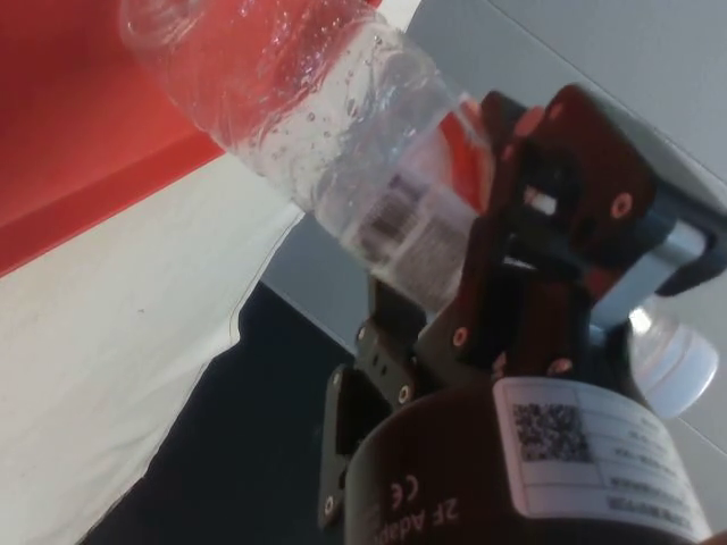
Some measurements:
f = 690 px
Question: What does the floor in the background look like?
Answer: The floor is made of plain grey tiles with thin lines between them.

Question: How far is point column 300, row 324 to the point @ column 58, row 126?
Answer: 94.0cm

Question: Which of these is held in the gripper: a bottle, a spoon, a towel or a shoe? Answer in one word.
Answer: Bottle

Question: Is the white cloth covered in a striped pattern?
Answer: No, the white cloth is plain.

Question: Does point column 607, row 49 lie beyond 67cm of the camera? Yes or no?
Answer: yes

